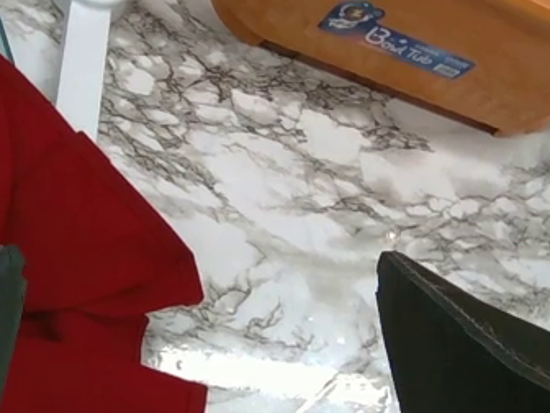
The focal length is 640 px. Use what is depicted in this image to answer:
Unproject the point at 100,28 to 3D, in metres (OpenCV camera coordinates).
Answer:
(-0.121, -0.124, 0.434)

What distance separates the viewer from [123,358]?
0.301 m

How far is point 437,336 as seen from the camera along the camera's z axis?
0.356ft

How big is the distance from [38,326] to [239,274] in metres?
0.170

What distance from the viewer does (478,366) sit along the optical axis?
0.092m

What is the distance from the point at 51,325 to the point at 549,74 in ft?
1.273

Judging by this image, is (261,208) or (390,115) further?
(390,115)

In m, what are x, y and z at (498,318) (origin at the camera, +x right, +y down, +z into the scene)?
(0.035, 0.017, 0.104)

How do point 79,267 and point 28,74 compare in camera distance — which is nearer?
point 79,267

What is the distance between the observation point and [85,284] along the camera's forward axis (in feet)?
0.993

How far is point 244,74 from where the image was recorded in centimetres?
50.0

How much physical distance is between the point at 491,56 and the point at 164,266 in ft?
0.958

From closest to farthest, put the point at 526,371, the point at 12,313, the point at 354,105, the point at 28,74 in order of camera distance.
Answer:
the point at 526,371
the point at 12,313
the point at 28,74
the point at 354,105

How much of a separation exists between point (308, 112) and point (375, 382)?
0.211 meters

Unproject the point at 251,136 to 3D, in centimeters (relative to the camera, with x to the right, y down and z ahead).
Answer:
(-1.9, -5.3, 48.4)

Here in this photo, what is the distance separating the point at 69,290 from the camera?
0.986ft

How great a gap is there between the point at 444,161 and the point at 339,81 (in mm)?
114

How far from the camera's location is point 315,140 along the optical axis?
0.509m

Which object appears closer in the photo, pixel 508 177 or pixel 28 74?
pixel 28 74

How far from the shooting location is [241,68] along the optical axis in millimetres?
501

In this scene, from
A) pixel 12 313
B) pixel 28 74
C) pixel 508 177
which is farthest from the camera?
pixel 508 177

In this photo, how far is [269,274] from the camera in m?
0.454

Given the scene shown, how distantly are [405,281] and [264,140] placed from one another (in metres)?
0.369
